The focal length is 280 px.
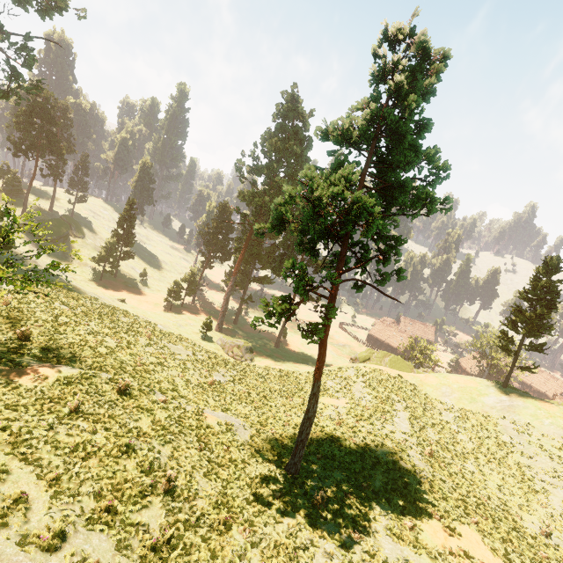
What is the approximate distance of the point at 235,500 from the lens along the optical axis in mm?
12359

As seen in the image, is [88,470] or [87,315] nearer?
[88,470]

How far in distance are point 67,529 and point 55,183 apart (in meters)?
77.5

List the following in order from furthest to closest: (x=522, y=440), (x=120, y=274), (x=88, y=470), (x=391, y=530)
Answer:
(x=120, y=274)
(x=522, y=440)
(x=391, y=530)
(x=88, y=470)

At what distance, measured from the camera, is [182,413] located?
53.7ft

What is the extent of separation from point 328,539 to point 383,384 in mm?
23333

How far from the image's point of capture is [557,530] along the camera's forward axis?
58.5 feet

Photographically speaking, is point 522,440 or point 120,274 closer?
point 522,440

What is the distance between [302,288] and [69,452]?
10.6 metres

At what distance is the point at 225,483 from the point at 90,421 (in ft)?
21.9

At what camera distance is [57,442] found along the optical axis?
10133mm

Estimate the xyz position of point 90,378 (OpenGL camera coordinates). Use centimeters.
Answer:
(-990, -503, -1456)

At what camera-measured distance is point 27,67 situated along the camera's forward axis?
3200 cm

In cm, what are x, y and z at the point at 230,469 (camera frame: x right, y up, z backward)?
(-258, -956, -1434)

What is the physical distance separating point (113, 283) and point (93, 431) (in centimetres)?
5089

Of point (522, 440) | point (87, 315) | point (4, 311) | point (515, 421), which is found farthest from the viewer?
point (515, 421)

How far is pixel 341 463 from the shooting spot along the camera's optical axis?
17719mm

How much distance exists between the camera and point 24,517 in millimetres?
7441

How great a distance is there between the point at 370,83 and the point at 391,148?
129 inches

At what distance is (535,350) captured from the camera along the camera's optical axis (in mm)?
32375

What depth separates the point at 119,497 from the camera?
9.58m

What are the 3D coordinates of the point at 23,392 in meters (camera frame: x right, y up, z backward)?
(-11.09, -4.78, -12.09)
